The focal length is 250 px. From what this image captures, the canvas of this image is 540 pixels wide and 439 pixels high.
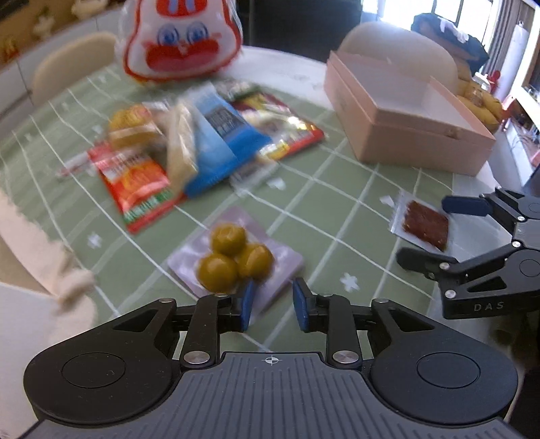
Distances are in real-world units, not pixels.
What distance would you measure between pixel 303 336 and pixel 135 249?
146 mm

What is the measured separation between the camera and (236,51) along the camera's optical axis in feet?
1.218

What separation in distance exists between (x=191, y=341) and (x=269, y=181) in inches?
7.25

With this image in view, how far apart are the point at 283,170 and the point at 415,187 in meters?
0.146

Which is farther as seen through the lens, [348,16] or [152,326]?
[348,16]

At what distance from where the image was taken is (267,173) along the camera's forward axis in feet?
0.786

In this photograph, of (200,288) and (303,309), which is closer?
(303,309)

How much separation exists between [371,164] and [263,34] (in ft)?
7.639

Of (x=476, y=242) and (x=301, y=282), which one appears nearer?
(x=301, y=282)

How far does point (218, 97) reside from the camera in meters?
0.267

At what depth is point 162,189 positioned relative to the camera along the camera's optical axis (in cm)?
21.6

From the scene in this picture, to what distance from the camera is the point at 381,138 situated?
0.231 metres

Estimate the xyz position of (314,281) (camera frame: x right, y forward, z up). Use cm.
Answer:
(3.2, 17.7, -4.2)

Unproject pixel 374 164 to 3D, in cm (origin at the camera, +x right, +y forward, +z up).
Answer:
(11.5, 25.7, 6.5)

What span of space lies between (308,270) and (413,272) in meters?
0.092

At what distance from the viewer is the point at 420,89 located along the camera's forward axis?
35.4cm

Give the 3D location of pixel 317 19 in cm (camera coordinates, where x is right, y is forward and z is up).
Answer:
(37.5, 149.8, 161.9)

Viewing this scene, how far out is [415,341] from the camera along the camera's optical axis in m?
0.061

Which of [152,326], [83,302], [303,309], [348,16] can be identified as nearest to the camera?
[152,326]

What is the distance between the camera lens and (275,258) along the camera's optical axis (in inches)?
7.23

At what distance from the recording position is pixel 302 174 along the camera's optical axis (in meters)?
0.241

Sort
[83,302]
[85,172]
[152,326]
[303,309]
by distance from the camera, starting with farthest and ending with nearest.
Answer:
[85,172] → [83,302] → [303,309] → [152,326]

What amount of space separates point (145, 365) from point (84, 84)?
0.584 meters
